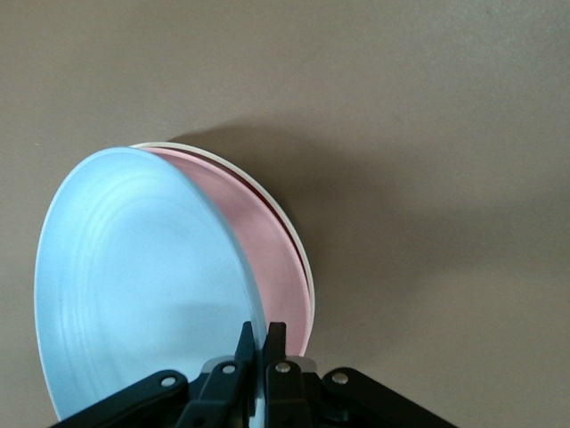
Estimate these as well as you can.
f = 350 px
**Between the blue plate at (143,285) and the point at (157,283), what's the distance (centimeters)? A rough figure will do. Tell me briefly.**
Straight-line distance, the blue plate at (143,285) to the point at (157,283): 1 centimeter.

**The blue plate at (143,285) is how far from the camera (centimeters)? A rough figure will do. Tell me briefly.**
The depth of the blue plate at (143,285) is 20 centimeters.

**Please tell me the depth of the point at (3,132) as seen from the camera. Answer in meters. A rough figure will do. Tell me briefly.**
In camera coordinates, the point at (3,132) has a depth of 0.28 meters.

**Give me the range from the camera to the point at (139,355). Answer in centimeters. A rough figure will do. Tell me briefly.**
The point at (139,355) appears at a camera distance of 21 centimeters.

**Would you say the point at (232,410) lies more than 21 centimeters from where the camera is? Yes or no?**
No.

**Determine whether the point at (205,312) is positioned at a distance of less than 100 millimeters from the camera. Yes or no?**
No.

